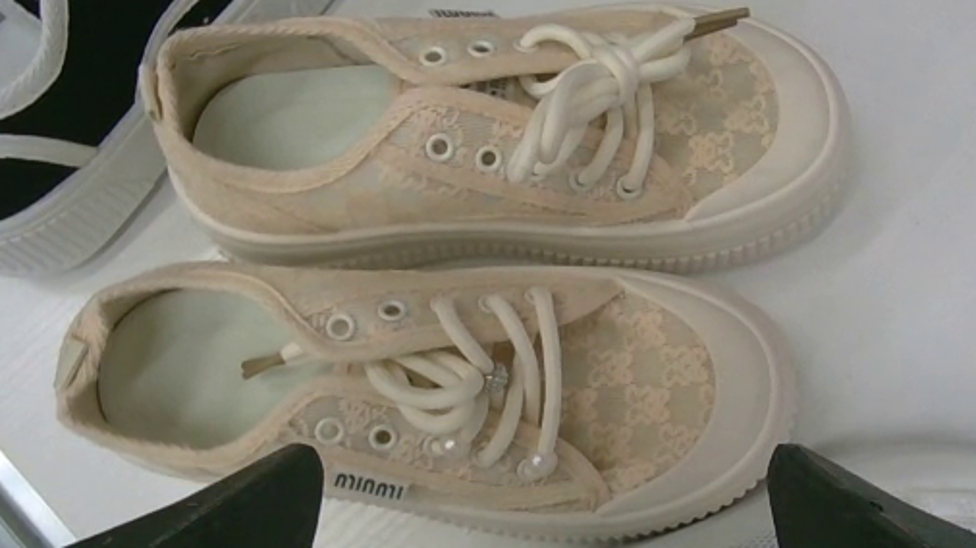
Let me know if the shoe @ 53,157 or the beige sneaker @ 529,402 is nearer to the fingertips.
the beige sneaker
